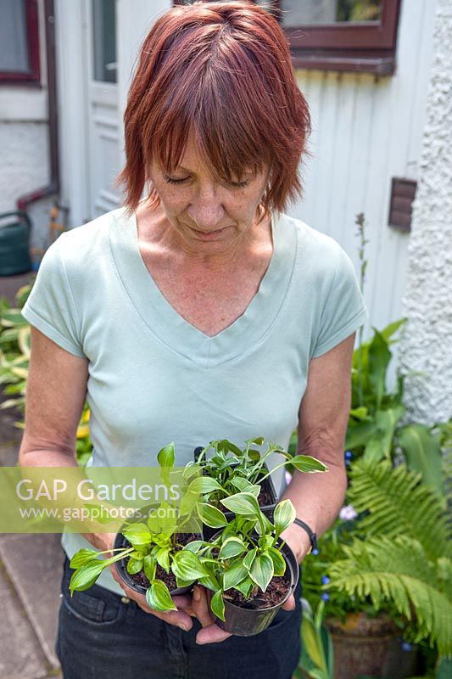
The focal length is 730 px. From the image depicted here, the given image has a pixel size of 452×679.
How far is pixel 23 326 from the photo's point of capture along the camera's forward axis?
4129 mm

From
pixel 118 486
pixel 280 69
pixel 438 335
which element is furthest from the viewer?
pixel 438 335

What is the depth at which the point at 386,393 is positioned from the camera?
8.75 ft

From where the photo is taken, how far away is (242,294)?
1314 mm

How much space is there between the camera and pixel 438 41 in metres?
2.24

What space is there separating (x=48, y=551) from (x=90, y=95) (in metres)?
3.79

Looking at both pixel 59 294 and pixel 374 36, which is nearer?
pixel 59 294

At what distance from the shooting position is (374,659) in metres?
2.16

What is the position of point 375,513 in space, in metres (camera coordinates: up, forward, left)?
(-0.53, 2.21, -0.45)

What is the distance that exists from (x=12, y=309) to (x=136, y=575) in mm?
3835

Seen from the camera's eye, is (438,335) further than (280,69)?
Yes

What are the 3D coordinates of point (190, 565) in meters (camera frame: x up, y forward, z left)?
(-0.30, 0.97, 0.05)

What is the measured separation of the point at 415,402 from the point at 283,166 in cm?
156

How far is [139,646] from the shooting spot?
1.29 metres

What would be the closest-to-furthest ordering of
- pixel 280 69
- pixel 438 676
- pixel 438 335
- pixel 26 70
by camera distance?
1. pixel 280 69
2. pixel 438 676
3. pixel 438 335
4. pixel 26 70

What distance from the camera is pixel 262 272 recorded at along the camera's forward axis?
1330mm

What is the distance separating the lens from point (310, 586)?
2162mm

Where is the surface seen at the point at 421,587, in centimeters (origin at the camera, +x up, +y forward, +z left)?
(-64, 188, -50)

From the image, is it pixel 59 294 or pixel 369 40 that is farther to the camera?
pixel 369 40

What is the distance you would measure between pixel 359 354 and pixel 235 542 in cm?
168

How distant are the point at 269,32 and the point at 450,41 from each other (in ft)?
4.29

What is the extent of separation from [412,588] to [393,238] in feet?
4.20

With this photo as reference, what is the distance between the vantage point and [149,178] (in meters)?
1.20
